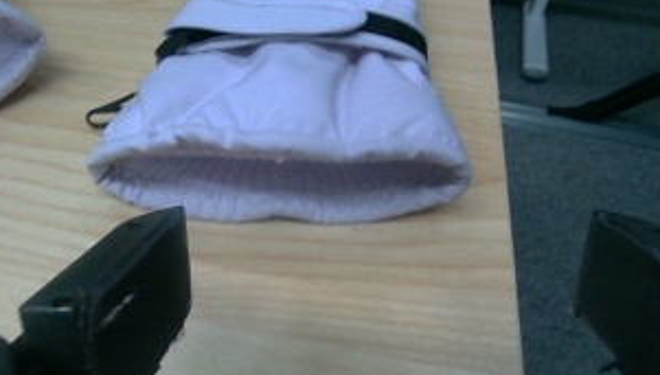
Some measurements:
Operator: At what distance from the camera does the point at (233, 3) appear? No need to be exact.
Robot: 183 millimetres
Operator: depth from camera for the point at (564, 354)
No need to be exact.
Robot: 805 millimetres
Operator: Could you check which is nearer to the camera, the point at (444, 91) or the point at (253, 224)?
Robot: the point at (253, 224)
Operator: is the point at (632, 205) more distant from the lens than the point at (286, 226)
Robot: yes
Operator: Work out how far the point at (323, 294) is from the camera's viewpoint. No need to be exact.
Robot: 142 millimetres
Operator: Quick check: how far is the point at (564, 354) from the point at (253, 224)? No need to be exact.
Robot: 825 millimetres
